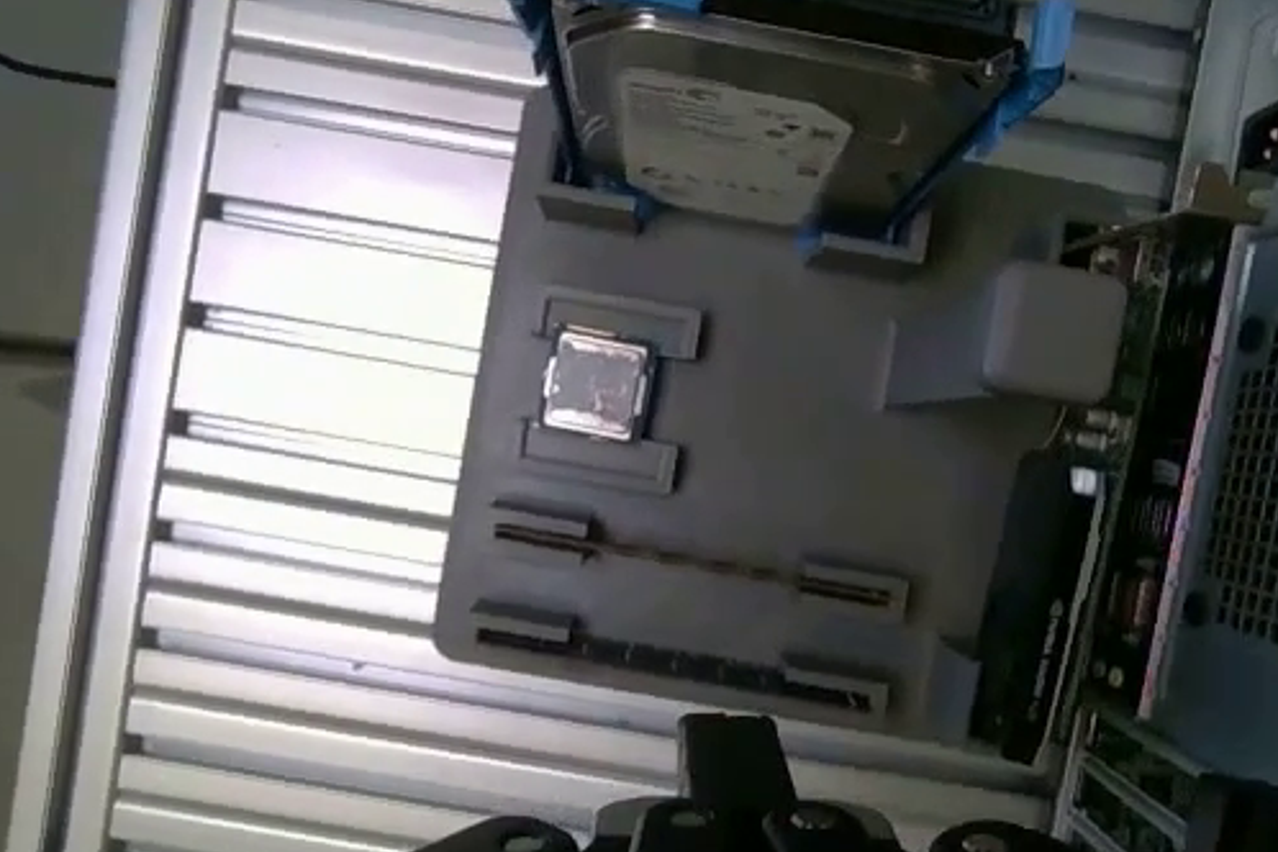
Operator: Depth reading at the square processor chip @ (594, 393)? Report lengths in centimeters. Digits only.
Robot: 34.7
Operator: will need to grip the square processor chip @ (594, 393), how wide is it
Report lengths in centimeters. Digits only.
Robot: 3.6
